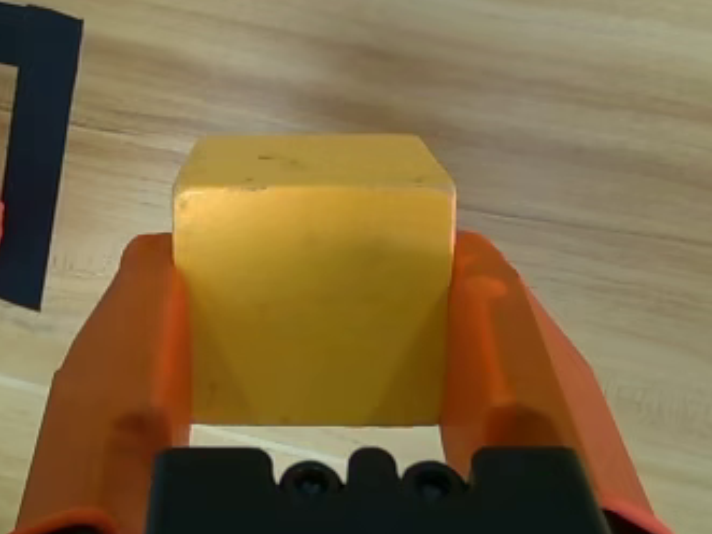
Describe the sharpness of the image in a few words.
Slightly soft and blurry
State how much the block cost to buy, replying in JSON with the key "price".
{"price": "can't tell from the photo"}
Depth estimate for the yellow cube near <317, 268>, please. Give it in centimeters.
About 12.8 cm.
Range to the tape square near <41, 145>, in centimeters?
About 27.3 cm.
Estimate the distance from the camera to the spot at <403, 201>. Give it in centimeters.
About 12.6 cm.
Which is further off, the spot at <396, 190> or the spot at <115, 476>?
The spot at <396, 190>.
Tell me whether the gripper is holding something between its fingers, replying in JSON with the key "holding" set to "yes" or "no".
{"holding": "yes"}
